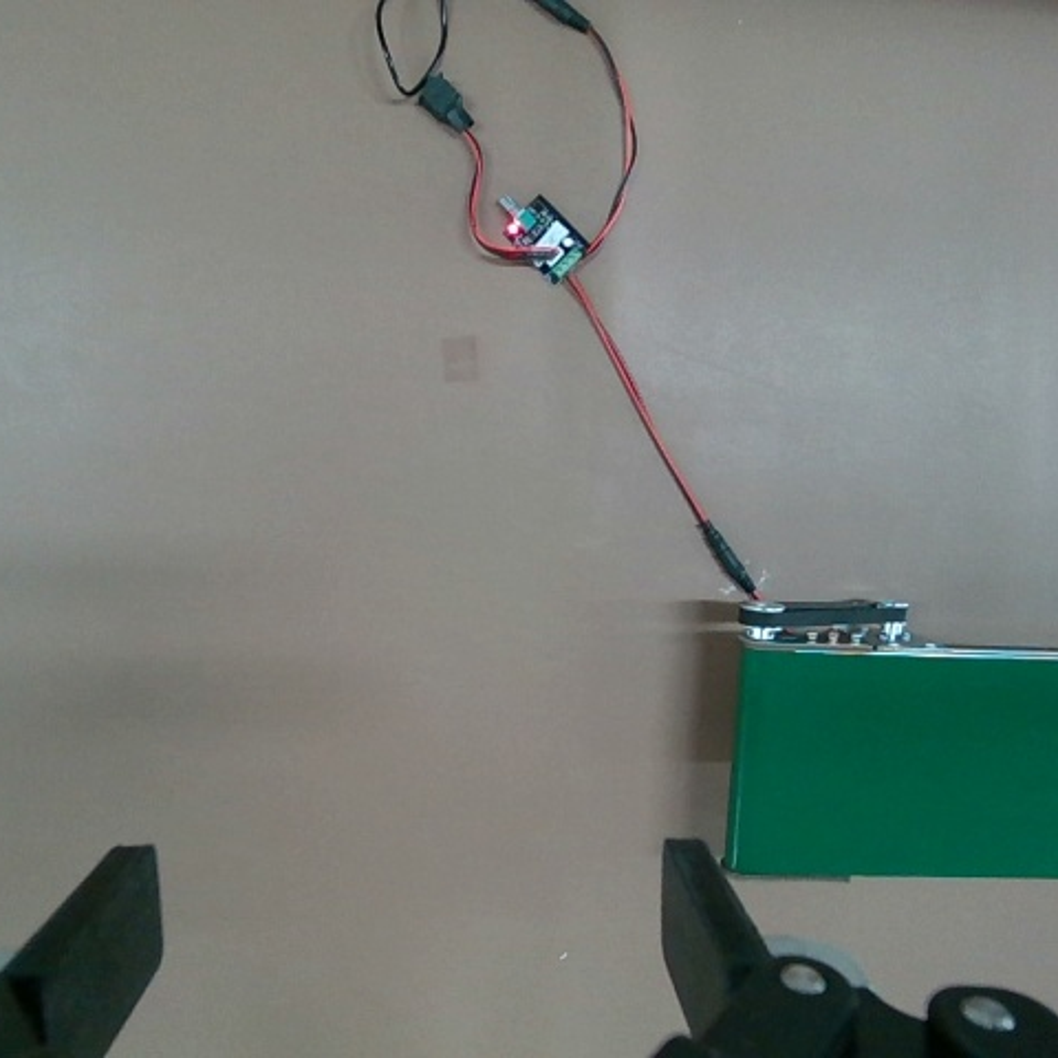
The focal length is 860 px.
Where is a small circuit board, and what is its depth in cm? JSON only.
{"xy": [538, 225], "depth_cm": 55.6}
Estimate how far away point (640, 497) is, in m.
0.590
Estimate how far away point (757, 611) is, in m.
0.536
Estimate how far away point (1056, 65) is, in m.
0.564
